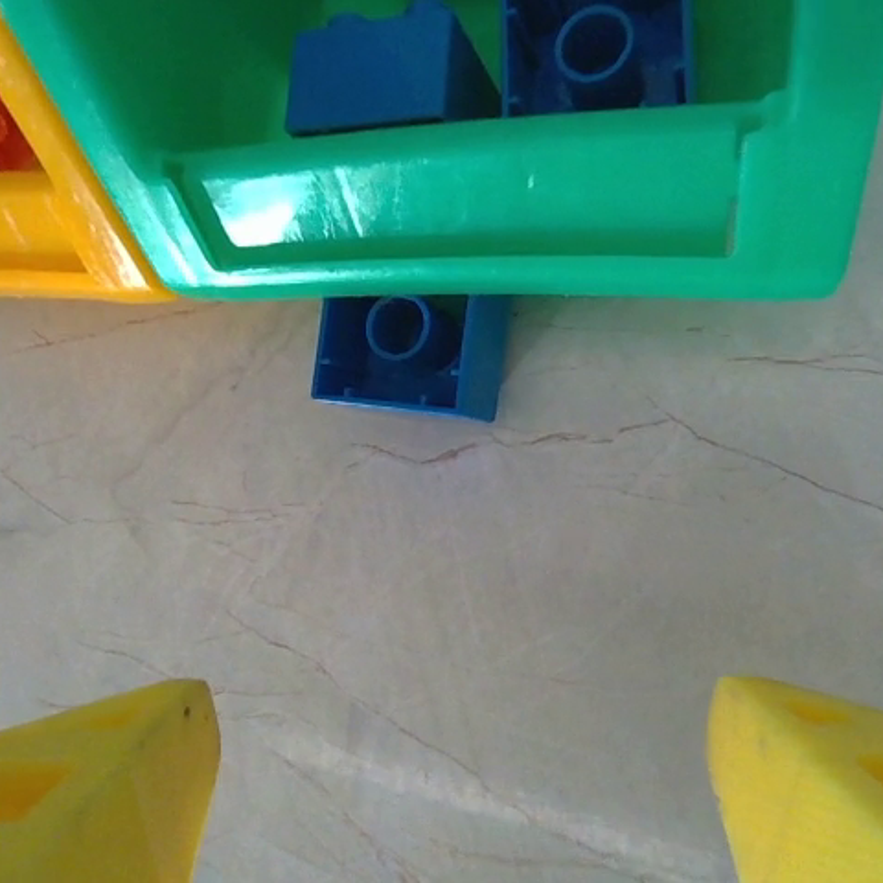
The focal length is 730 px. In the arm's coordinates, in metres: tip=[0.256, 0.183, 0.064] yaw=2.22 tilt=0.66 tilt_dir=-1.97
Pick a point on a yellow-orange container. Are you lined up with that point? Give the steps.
Yellow-orange container: at (30, 234)
Spot straight below the gripper: (558, 647)
Offset right in the image ≈ -0.096 m
Offset up in the image ≈ 0.084 m
Image right, in the arm's axes = (cos(yaw), sin(yaw)) = (cos(2.22), sin(2.22)) = (-0.605, 0.797)
Image up, in the arm's axes = (-sin(yaw), cos(yaw)) = (-0.797, -0.605)
Move = offset right × image right + offset up × image up = -0.096 × (-0.605, 0.797) + 0.084 × (-0.797, -0.605) = (-0.009, -0.127) m
Goal = tip + move = (0.256, 0.183) + (-0.009, -0.127) = (0.247, 0.056) m
Distance to move = √((-0.009)² + (-0.127)²) = 0.127 m
Lined up (within 0.02 m)? 0.127 ≥ 0.02, so no
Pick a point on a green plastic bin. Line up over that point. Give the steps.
Green plastic bin: at (725, 194)
Spot straight below the gripper: (558, 647)
Offset right in the image ≈ 0.035 m
Offset up in the image ≈ 0.070 m
Image right, in the arm's axes = (cos(yaw), sin(yaw)) = (cos(2.22), sin(2.22)) = (-0.605, 0.797)
Image up, in the arm's axes = (-sin(yaw), cos(yaw)) = (-0.797, -0.605)
Move = offset right × image right + offset up × image up = 0.035 × (-0.605, 0.797) + 0.070 × (-0.797, -0.605) = (-0.077, -0.014) m
Goal = tip + move = (0.256, 0.183) + (-0.077, -0.014) = (0.179, 0.169) m
Distance to move = √((-0.077)² + (-0.014)²) = 0.078 m
Lined up before the move (within 0.02 m)? 0.078 ≥ 0.02, so no
